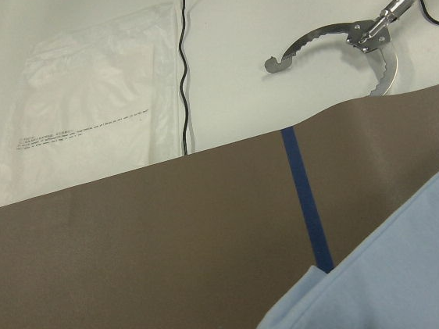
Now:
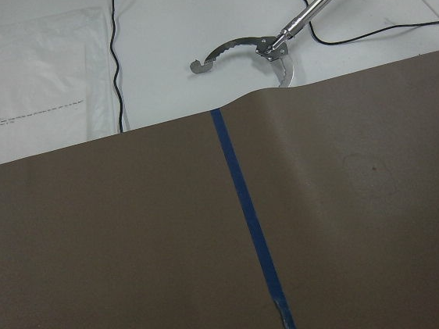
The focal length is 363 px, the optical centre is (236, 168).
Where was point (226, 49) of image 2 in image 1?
[308, 41]
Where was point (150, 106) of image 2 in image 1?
[218, 115]
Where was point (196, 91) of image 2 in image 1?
[271, 95]
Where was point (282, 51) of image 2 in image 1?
[382, 40]
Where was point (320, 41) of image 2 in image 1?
[435, 21]
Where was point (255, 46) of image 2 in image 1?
[345, 34]
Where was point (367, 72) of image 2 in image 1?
out of view
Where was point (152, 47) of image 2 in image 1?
[224, 43]
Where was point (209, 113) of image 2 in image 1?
[280, 133]
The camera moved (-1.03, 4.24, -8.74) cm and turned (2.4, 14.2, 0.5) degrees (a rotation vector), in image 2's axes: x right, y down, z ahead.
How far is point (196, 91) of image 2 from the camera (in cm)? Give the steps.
In image 1: (271, 95)
Lens distortion: small
With the camera's turn undone = (271, 95) rotated by (-2.4, -14.2, -0.5) degrees = (180, 110)
Disparity in y = 110 − 91 = 19 px
Pixels from centre = 110 − 168 = -58 px
Depth = (focal length × move down − pixels from centre × move ahead) / disparity = (363 × 4.24 − (-58) × (-8.74)) / 19 = (1539.12 − 506.92) / 19 = 1032.2 / 19 = 54.3 cm
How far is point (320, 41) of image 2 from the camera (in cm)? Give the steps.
In image 1: (435, 21)
Lens distortion: small
With the camera's turn undone = (435, 21) rotated by (-2.4, -14.2, -0.5) degrees = (327, 50)
Disparity in y = 50 − 41 = 9 px, too small to triangulate
Estimated depth ≈ 57.8 cm
